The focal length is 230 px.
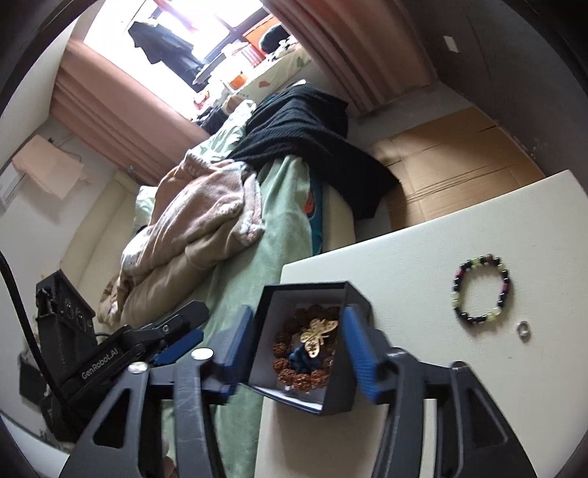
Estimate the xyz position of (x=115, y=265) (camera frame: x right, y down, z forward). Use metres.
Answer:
(-1.632, 0.108, 1.556)

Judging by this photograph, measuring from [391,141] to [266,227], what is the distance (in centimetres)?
94.6

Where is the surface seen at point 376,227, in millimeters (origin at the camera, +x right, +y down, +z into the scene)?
(300, -98, 823)

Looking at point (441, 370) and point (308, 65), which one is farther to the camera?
point (308, 65)

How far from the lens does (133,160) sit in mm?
1612

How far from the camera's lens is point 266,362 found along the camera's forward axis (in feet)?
0.747

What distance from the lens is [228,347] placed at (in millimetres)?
81

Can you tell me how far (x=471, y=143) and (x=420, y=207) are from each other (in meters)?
0.426

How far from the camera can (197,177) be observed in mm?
589

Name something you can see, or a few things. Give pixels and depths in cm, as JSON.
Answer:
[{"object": "box", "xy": [344, 393], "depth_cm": 16.5}]

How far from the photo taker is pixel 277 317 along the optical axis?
0.251 metres

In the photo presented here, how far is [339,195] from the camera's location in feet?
2.341

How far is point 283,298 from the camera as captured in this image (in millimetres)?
258

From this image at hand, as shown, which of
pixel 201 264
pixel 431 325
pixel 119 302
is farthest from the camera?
pixel 119 302

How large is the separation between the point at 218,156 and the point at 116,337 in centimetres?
83.3

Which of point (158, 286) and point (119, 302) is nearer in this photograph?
point (158, 286)

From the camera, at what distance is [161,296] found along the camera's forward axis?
1.635 ft

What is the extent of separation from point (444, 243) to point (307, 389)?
7.81 inches
